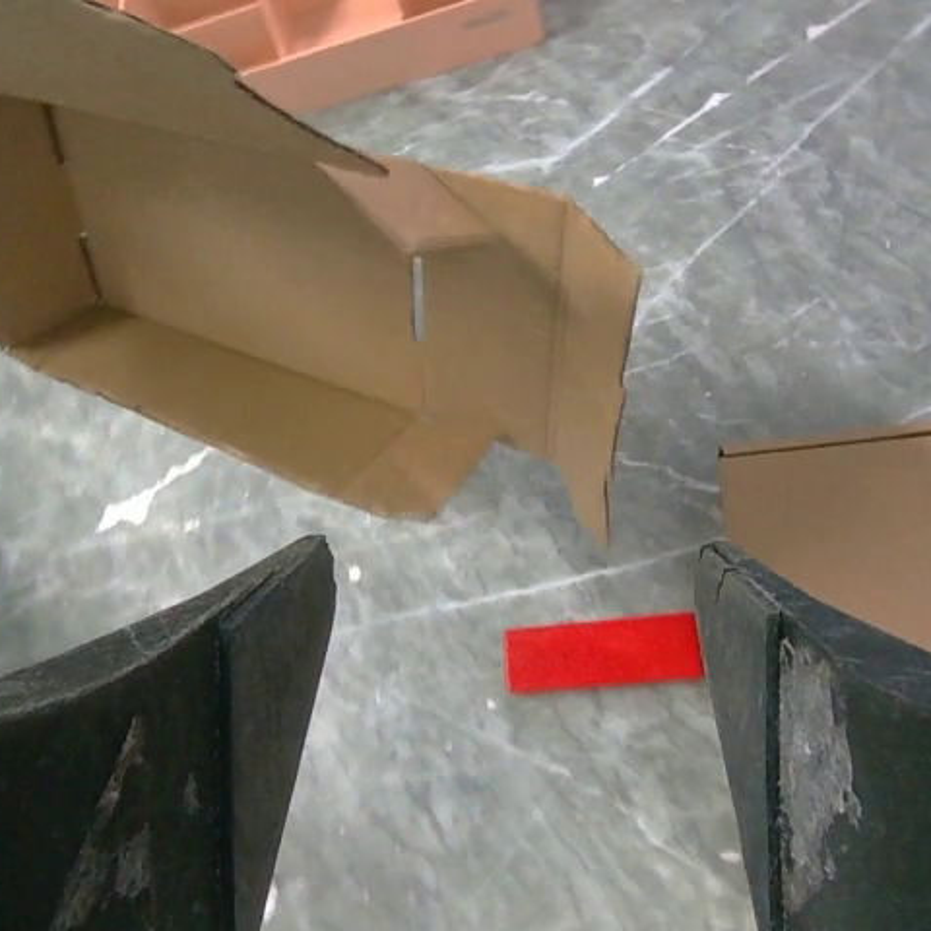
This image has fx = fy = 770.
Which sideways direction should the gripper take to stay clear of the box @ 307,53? Right
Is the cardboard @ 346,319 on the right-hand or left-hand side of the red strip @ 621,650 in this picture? Left
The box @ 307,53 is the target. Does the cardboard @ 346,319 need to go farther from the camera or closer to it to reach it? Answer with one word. Farther
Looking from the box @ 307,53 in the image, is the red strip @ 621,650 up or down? Down
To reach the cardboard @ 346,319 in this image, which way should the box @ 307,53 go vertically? Down
